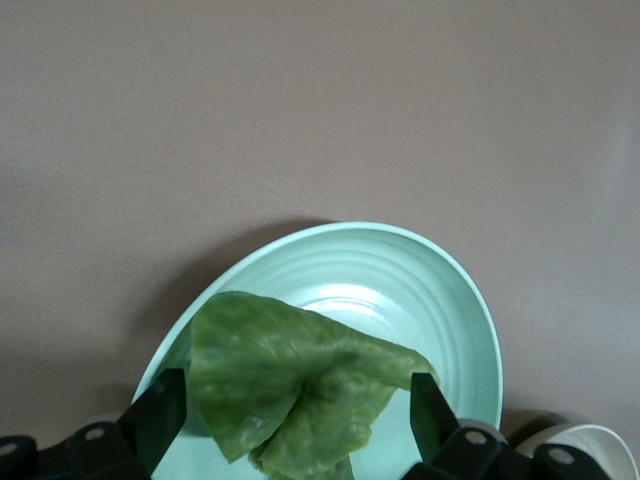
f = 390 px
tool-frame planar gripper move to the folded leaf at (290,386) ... Left by 2 millimeters, up by 8 millimeters.
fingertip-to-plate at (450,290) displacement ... Right by 80 millimeters, up by 32 millimeters, forward by 52 millimeters.
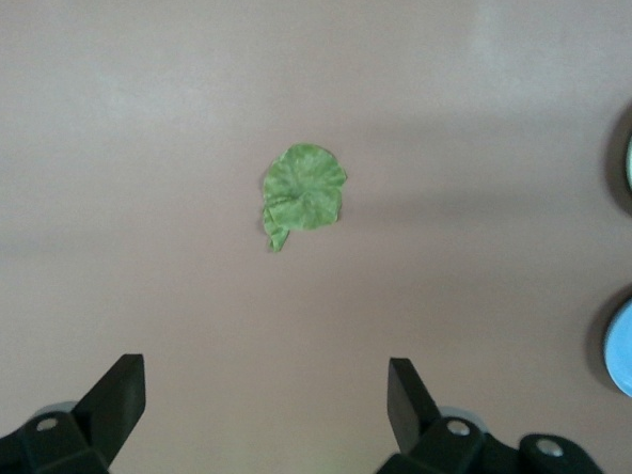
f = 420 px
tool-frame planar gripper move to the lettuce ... Right by 21 millimeters, up by 65 millimeters.
